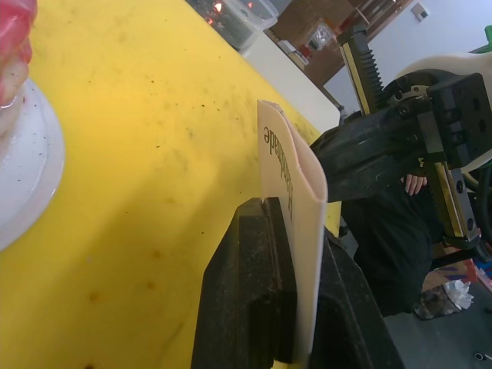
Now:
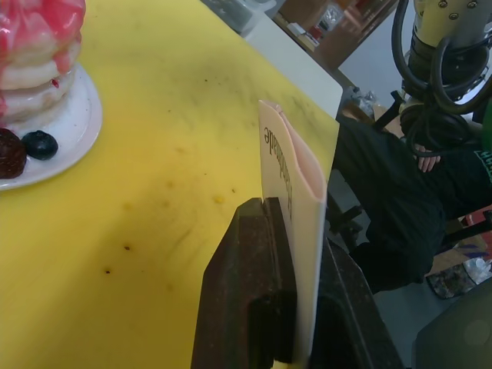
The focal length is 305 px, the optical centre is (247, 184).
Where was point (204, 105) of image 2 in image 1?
[201, 137]
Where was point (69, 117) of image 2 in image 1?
[16, 166]
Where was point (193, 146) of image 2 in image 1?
[188, 193]
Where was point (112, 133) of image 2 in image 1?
[82, 181]
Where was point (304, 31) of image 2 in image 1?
[294, 49]
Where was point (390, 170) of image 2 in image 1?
[378, 193]
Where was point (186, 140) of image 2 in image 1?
[179, 185]
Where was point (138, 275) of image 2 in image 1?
out of view
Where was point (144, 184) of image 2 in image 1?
[124, 255]
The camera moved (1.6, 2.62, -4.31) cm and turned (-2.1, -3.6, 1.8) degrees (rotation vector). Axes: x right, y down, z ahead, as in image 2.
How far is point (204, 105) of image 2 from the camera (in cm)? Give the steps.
Match in image 1: (201, 137)
Lens distortion: small
With the camera's turn undone = (201, 137) rotated by (2.1, 3.6, -1.8) degrees = (219, 127)
Disparity in y = 127 - 105 = 22 px
Pixels from centre = 127 - 184 = -57 px
Depth = (focal length * move down - pixels from centre * move ahead) / disparity = (305 * 2.62 - (-57) * (-4.31)) / 22 = (799.1 - 245.67) / 22 = 553.43 / 22 = 25.2 cm
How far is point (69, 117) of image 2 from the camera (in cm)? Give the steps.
Match in image 1: (16, 166)
Lens distortion: small
With the camera's turn undone = (16, 166) rotated by (2.1, 3.6, -1.8) degrees = (44, 162)
Disparity in y = 162 - 117 = 45 px
Pixels from centre = 162 - 184 = -22 px
Depth = (focal length * move down - pixels from centre * move ahead) / disparity = (305 * 2.62 - (-22) * (-4.31)) / 45 = (799.1 - 94.82) / 45 = 704.28 / 45 = 15.7 cm
